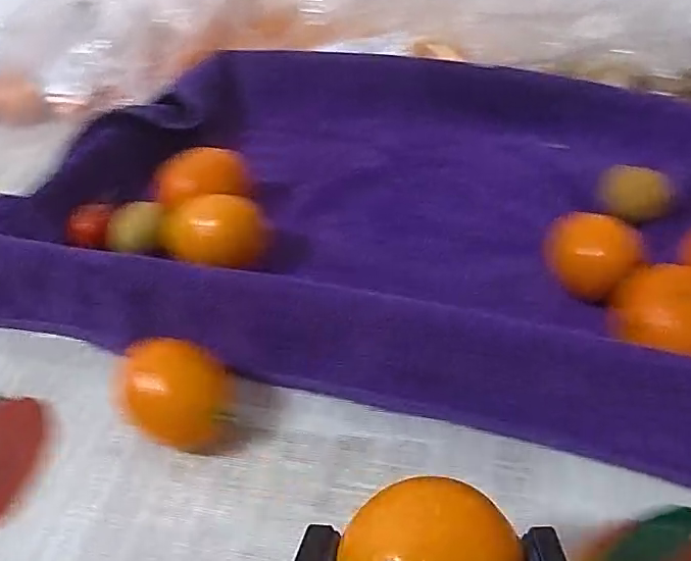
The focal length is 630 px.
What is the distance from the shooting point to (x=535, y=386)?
16.5cm

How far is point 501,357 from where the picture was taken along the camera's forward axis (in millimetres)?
165

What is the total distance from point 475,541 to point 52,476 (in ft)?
0.476

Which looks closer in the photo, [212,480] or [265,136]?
[212,480]

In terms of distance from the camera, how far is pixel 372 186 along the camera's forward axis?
28.6 cm

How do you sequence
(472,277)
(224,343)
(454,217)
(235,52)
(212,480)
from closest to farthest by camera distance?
(212,480)
(224,343)
(472,277)
(454,217)
(235,52)

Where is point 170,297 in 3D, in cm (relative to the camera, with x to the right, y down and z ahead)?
(-5.6, 0.4, 19.8)

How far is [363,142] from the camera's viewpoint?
323mm

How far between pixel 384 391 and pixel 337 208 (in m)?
0.110

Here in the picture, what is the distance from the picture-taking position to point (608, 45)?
31.3cm

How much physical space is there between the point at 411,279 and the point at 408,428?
0.067 metres

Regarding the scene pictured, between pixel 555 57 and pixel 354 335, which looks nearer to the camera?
pixel 354 335

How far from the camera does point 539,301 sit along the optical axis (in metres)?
0.218

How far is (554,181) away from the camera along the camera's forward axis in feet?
0.925

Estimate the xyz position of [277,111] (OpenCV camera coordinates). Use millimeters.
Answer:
(-41, -99, 357)

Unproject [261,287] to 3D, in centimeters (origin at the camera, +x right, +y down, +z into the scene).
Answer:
(-2.5, 0.2, 18.4)

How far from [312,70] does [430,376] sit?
0.771ft

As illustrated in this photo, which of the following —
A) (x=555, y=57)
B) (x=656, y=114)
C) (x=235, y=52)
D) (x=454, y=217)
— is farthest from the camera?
(x=235, y=52)

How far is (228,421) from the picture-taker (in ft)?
0.629

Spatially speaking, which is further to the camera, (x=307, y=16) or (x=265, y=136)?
(x=307, y=16)

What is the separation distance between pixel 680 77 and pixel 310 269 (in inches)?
9.05

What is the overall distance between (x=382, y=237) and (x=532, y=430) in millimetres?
111

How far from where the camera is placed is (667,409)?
5.96 inches
